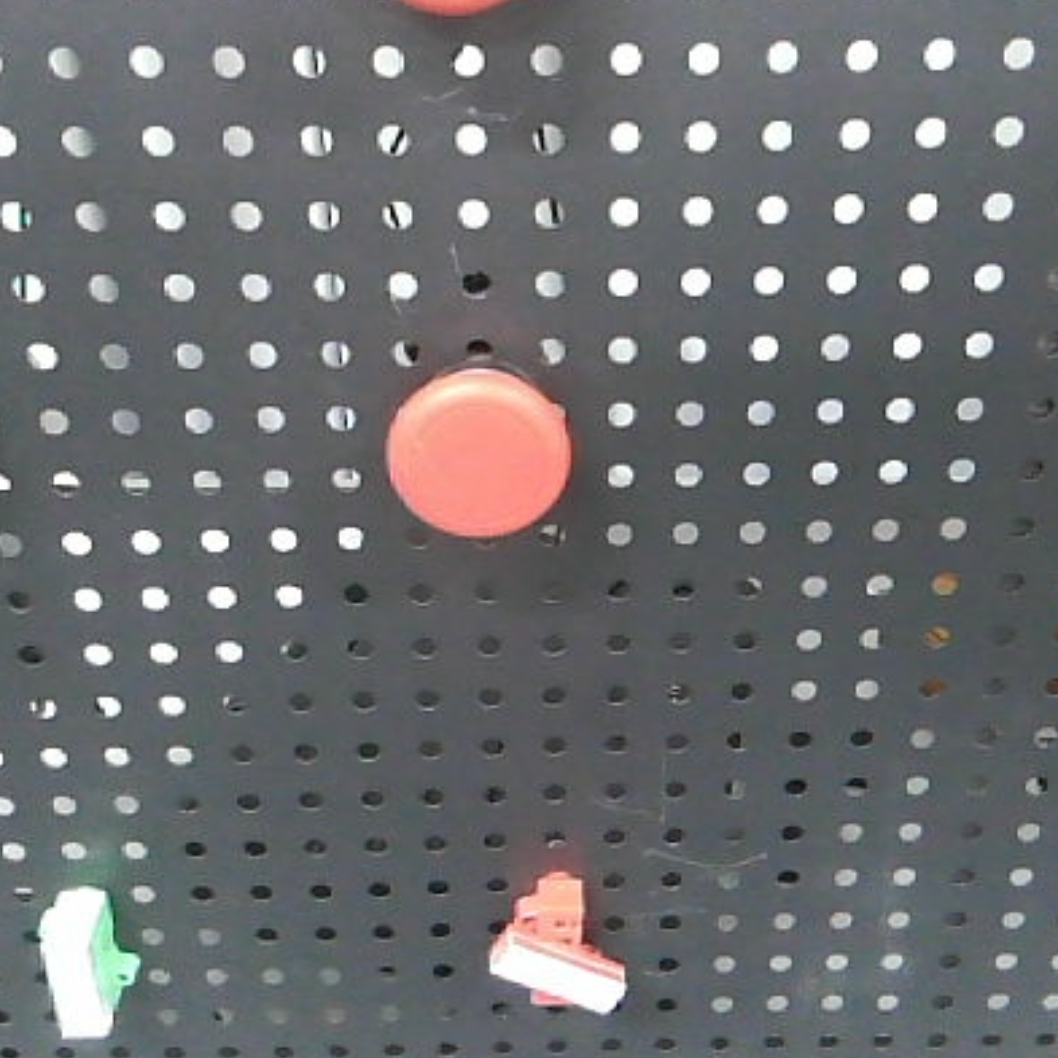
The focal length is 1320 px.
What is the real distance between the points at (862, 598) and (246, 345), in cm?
15.7
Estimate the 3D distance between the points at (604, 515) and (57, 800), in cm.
16.4
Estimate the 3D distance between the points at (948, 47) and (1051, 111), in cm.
2.6
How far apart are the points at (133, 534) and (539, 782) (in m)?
0.121
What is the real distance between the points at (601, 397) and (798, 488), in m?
0.051
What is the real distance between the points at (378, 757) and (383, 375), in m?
0.106
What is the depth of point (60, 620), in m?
0.321
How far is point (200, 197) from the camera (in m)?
0.274
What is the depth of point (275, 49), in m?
0.262
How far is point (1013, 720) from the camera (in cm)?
34.2
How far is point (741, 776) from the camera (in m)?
0.346
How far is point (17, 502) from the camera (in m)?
0.306
